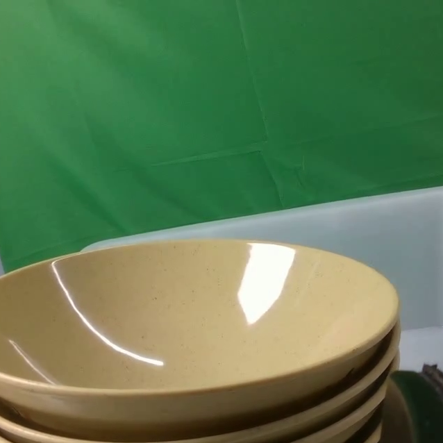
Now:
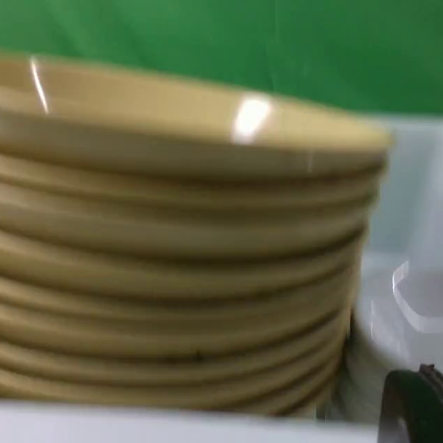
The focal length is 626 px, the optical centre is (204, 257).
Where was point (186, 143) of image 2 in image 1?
[222, 398]
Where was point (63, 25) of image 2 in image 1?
[73, 177]
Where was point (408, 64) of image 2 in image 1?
[398, 141]
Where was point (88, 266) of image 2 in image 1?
out of view
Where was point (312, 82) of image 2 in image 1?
[312, 176]
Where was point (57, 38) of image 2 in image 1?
[71, 190]
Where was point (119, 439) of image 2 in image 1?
out of view
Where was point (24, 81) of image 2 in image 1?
[60, 291]
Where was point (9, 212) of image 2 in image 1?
out of view
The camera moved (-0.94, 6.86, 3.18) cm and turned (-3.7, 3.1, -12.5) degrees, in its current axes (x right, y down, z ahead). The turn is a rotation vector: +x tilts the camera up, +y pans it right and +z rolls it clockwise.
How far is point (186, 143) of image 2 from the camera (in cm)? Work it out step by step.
In image 1: (222, 398)
Lens distortion: small
Without the rotation = (222, 398) rotated by (3.7, -3.1, 12.5) degrees = (162, 353)
Disparity in y = 353 − 143 = 210 px
Pixels from centre = 353 − 257 = 96 px
Depth = (focal length × move down − pixels from centre × move ahead) ÷ disparity = (626 × 6.86 − 96 × 3.18) ÷ 210 = (4294.36 − 305.28) ÷ 210 = 3989.08 ÷ 210 = 19.0 cm
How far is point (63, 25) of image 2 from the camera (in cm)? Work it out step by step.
In image 1: (73, 177)
Lens distortion: small
Without the rotation = (73, 177) rotated by (3.7, -3.1, 12.5) degrees = (61, 104)
Disparity in y = 104 − 25 = 79 px
Pixels from centre = 104 − 257 = -153 px
Depth = (focal length × move down − pixels from centre × move ahead) ÷ disparity = (626 × 6.86 − (-153) × 3.18) ÷ 79 = (4294.36 − (-486.54)) ÷ 79 = 4780.9 ÷ 79 = 60.5 cm
